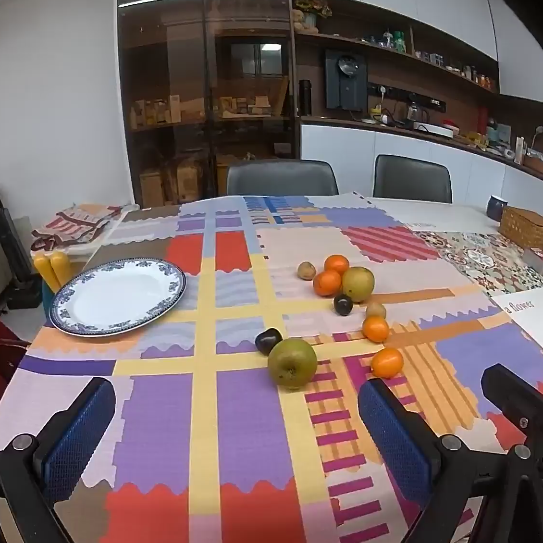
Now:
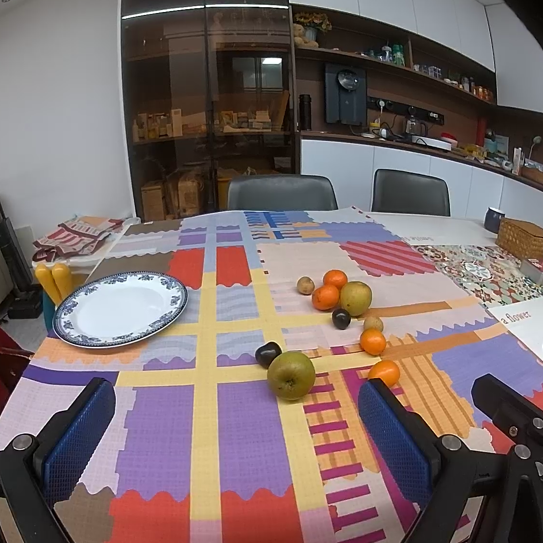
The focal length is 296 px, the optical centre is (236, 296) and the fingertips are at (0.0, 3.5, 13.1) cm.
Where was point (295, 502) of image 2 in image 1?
[297, 496]
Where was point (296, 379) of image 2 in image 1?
[298, 367]
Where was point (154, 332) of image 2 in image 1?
[151, 319]
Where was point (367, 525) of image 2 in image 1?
[370, 519]
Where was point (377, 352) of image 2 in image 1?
[380, 339]
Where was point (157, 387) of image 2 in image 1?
[155, 375]
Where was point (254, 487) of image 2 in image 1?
[254, 479]
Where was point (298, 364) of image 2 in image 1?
[299, 352]
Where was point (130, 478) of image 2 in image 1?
[128, 471]
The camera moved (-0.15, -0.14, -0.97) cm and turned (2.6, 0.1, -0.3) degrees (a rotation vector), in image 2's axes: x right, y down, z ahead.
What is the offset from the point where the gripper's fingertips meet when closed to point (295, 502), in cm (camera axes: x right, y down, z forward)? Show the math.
Match in image 1: (297, 496)
Lens distortion: too large to triangulate
Depth: about 19.2 cm
Right of the camera: about 4.7 cm
Down from the camera: about 16.5 cm
From the fingertips = (right, down, depth) - fingertips = (4.7, 16.5, 19.2) - (0.0, 3.5, 13.1) = (4.7, 13.0, 6.1) cm
Between the fingers? no
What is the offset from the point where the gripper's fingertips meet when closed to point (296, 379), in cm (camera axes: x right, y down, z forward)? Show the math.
Match in image 1: (298, 367)
Lens distortion: small
Without the rotation = (298, 367) rotated by (-2.6, -0.1, 0.3) degrees = (298, 382)
Parallax in y = 382 - 379 = 3 px, too small to triangulate
Depth: about 26.7 cm
Right of the camera: about 5.7 cm
Down from the camera: about 7.8 cm
From the fingertips = (right, down, depth) - fingertips = (5.7, 7.8, 26.7) - (0.0, 3.5, 13.1) = (5.7, 4.3, 13.6) cm
Between the fingers? no
